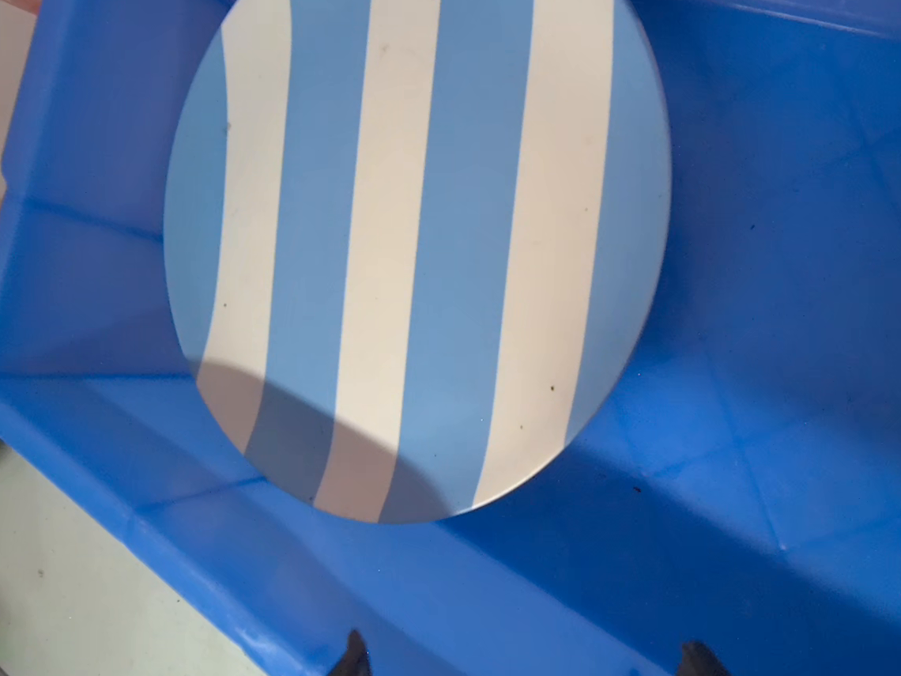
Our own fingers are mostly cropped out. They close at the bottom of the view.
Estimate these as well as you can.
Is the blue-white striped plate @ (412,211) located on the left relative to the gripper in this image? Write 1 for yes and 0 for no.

1

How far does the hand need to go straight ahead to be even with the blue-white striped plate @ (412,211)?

~12.9 centimetres.

